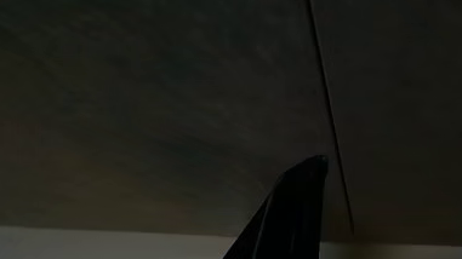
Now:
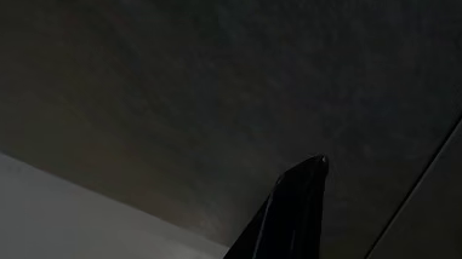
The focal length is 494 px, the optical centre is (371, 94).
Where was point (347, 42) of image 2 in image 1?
out of view
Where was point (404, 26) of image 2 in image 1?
out of view
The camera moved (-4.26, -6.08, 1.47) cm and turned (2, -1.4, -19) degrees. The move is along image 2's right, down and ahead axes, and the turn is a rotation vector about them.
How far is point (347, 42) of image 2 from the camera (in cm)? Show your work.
In image 1: out of view, so can't triangulate
Depth by eye: about 19.3 cm
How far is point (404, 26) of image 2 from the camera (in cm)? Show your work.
In image 1: out of view, so can't triangulate
Depth by eye: about 17.2 cm
